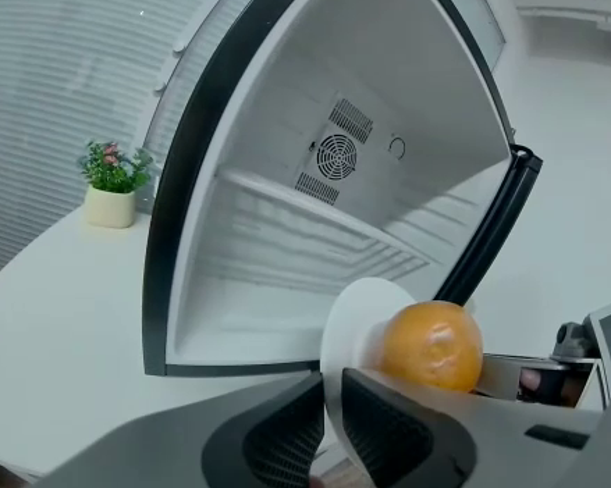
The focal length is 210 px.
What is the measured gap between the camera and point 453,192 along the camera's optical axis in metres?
0.325

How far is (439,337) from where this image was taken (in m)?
0.098

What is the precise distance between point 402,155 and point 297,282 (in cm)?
35.6

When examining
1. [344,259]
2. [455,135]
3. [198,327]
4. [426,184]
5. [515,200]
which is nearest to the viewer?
[198,327]

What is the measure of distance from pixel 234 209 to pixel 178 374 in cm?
25.0

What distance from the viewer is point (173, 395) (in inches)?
7.00

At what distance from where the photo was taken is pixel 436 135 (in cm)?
33.3

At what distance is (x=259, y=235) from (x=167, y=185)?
26.2 cm

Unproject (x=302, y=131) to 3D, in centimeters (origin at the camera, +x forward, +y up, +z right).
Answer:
(33.0, 18.5, -0.8)

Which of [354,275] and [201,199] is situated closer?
[201,199]

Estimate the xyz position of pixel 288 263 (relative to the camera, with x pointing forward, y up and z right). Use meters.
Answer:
(0.429, -0.039, -0.034)

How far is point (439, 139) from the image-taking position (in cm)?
33.8

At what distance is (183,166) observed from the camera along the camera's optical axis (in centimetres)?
12.0

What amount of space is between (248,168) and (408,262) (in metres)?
0.330

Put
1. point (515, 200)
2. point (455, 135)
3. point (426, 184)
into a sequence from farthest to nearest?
point (426, 184) → point (455, 135) → point (515, 200)

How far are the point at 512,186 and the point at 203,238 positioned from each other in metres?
0.530

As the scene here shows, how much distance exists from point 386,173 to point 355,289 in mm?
368

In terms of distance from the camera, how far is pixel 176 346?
0.560 feet

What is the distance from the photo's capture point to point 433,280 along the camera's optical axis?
0.321m

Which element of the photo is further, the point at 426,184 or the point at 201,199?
the point at 426,184

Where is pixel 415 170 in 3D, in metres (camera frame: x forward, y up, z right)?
(0.408, 0.166, 0.233)

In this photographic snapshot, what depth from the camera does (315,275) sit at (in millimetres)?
463

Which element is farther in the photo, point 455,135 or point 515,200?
point 455,135
